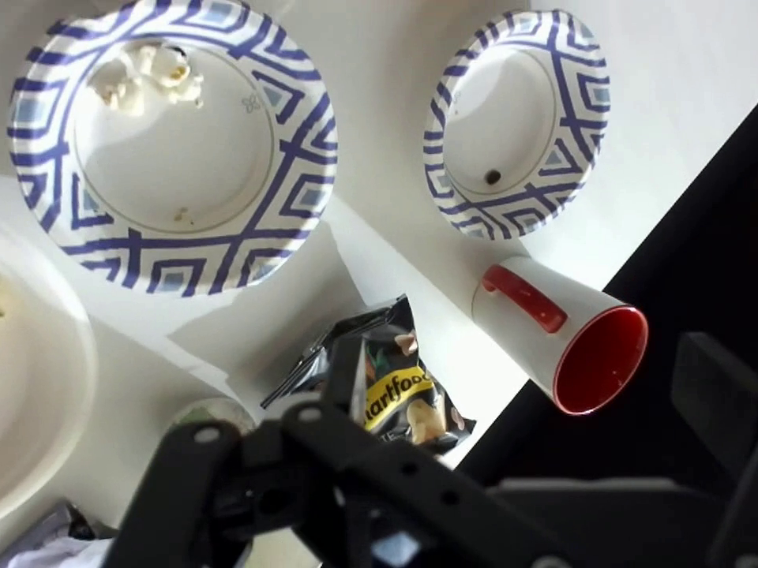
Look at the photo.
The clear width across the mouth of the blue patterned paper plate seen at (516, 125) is 0.134 m.
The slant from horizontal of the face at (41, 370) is 32°.
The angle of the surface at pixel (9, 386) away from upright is 88°.
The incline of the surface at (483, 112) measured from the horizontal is 0°.
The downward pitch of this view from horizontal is 53°.
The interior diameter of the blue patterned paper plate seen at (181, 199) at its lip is 0.136 m.
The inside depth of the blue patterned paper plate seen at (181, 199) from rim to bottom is 0.035 m.
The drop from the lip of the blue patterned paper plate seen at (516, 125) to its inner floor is 0.036 m.
